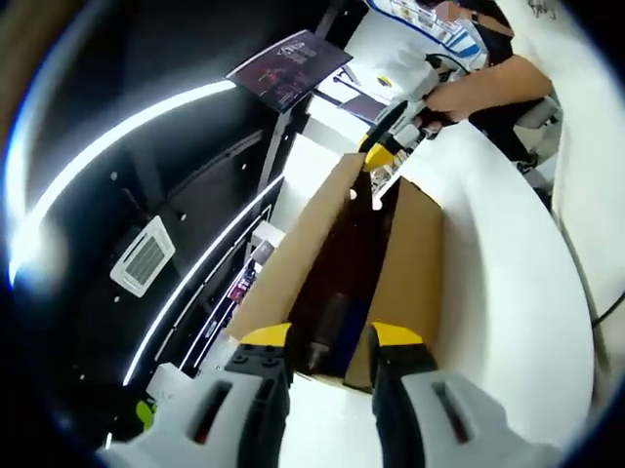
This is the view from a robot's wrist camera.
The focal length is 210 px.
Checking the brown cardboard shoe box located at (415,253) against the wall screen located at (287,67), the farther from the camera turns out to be the wall screen.
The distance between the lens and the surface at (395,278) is 18.1cm.
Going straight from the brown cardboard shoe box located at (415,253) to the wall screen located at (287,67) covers 98.3cm.
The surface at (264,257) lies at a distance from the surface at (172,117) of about 286.6cm.
